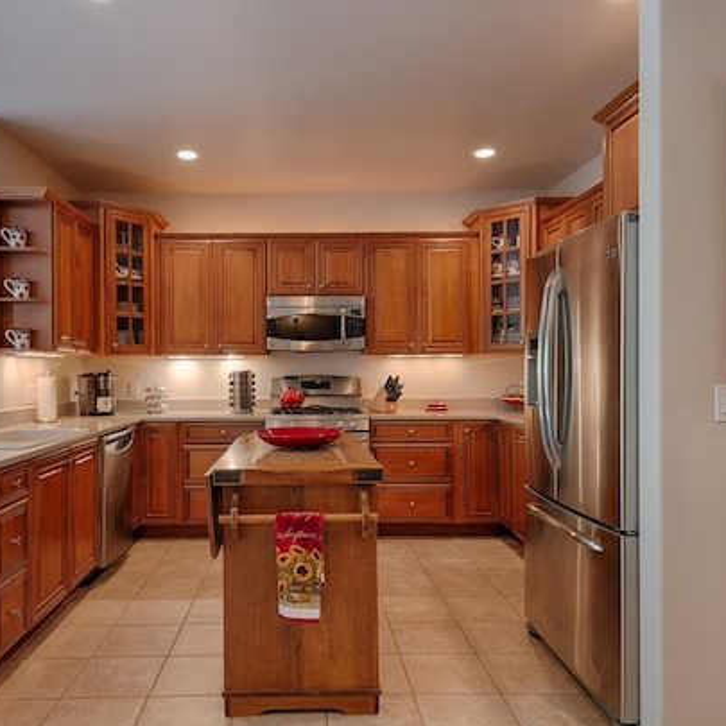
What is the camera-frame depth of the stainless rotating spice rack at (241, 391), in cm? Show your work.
Edges: (241, 369), (241, 413)
Actual span across the line of sight ≈ 36.2 cm
Span in pixels = 413 − 369 = 44 px
Focal length ≈ 600 px
Depth = focal length × actual span ÷ span in pixels = 600 × 36.2 ÷ 44 = 493.6 cm
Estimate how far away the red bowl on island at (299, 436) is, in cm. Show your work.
Edges: (256, 433), (342, 433)
Actual span across the line of sight ≈ 36.8 cm
Span in pixels = 342 − 256 = 86 px
Depth = focal length × actual span ÷ span in pixels = 600 × 36.8 ÷ 86 = 256.7 cm
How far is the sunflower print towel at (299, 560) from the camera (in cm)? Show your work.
Edges: (298, 512), (300, 621)
Actual span across the line of sight ≈ 38.3 cm
Span in pixels = √((300 − 298)² + (621 − 512)²) = 109 px
Depth = focal length × actual span ÷ span in pixels = 600 × 38.3 ÷ 109 = 210.8 cm
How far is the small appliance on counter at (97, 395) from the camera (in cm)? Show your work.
Edges: (95, 372), (95, 415)
Actual span across the line of sight ≈ 34.5 cm
Span in pixels = 415 − 372 = 43 px
Depth = focal length × actual span ÷ span in pixels = 600 × 34.5 ÷ 43 = 481.4 cm
